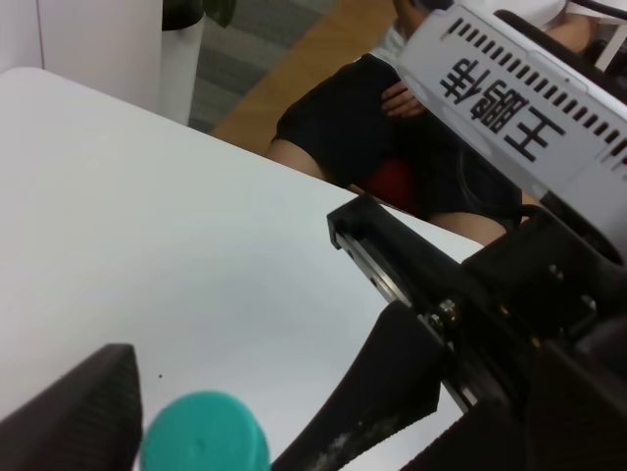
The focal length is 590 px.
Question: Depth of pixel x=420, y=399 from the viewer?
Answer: ~16.9 centimeters.

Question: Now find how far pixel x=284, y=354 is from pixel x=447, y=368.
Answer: ~24.1 centimeters.

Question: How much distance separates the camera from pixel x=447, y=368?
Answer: ~17.2 centimeters.

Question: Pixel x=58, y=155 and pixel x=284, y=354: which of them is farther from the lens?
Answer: Pixel x=58, y=155.

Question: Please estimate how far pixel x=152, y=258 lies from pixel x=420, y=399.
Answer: ~30.1 centimeters.

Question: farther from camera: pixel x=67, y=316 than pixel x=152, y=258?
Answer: No.

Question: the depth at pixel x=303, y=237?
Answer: ~49.6 centimeters.

